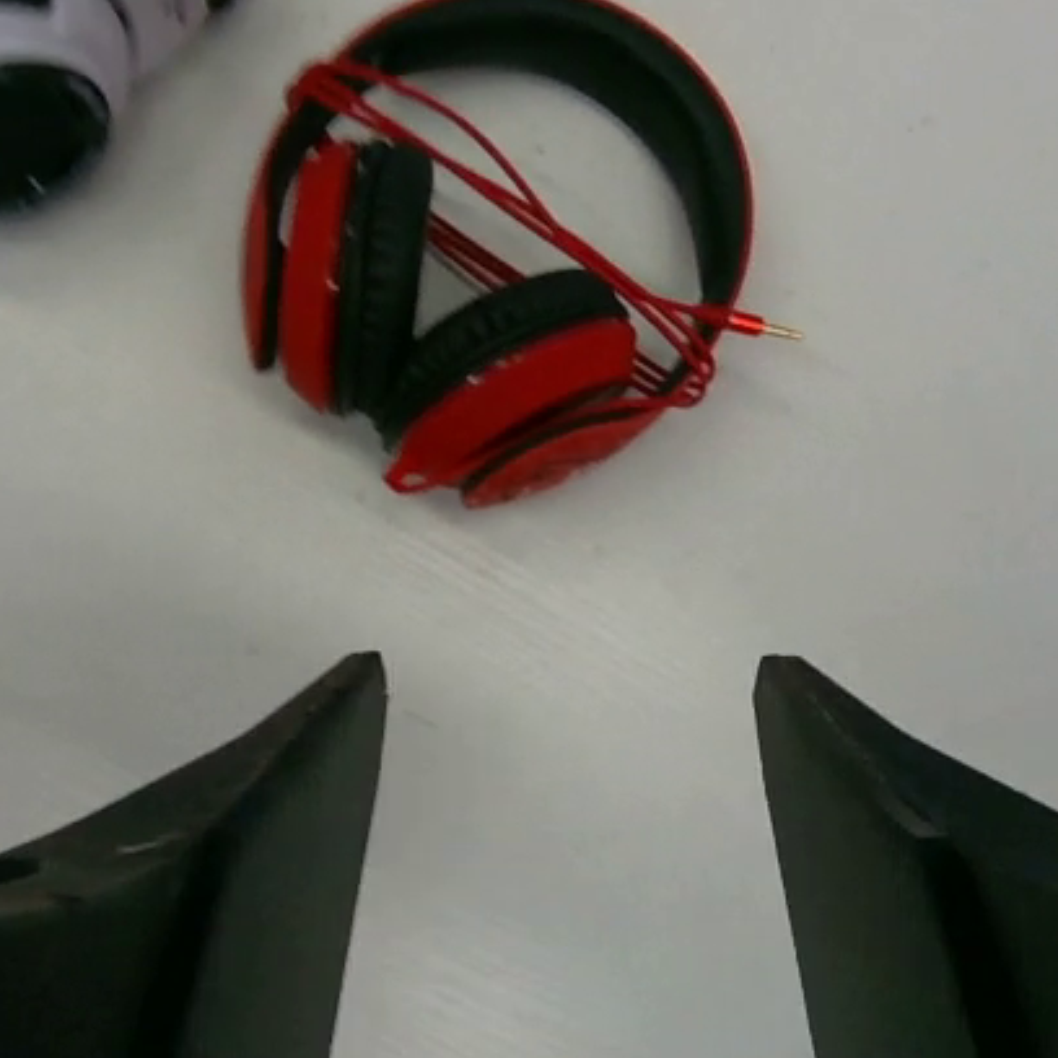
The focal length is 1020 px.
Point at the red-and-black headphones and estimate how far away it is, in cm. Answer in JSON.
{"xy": [525, 387], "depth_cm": 29.0}
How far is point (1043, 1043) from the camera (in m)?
0.060
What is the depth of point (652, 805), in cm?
36.6
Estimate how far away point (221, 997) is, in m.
0.080
